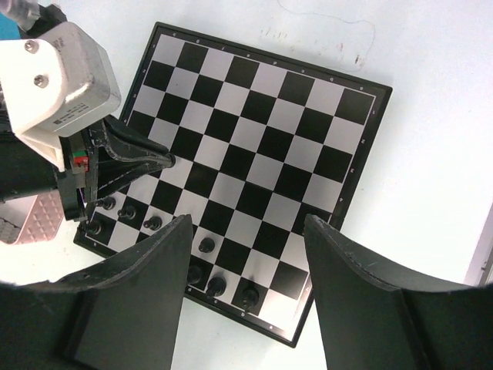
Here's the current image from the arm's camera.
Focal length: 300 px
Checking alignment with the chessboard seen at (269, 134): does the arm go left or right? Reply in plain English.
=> From the hand's current position, the chessboard is to the right.
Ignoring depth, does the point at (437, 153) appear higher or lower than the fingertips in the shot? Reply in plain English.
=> In the shot, the point at (437, 153) appears higher than the fingertips.
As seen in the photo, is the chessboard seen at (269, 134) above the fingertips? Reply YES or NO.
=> YES.
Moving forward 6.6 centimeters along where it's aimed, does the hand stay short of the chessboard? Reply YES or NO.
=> YES
